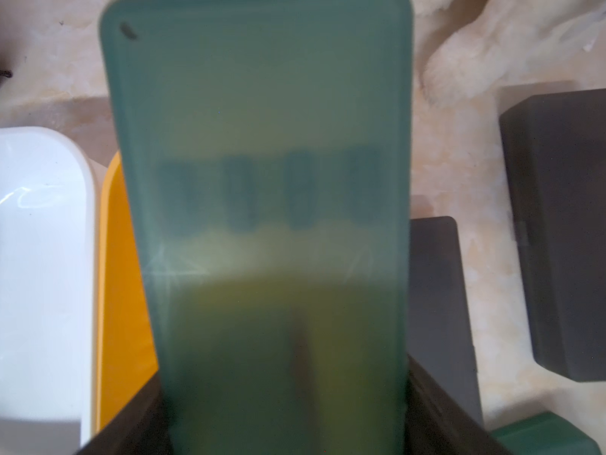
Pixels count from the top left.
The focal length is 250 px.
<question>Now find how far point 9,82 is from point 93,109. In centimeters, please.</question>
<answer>9.0 centimeters.</answer>
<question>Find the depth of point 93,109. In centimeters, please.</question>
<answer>22.5 centimeters.</answer>
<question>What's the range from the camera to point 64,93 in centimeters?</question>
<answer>22.5 centimeters.</answer>
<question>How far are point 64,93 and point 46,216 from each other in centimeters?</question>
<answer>11.1 centimeters.</answer>
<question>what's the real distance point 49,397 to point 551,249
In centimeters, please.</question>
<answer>41.0 centimeters.</answer>
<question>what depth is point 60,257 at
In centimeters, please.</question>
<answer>21.0 centimeters.</answer>
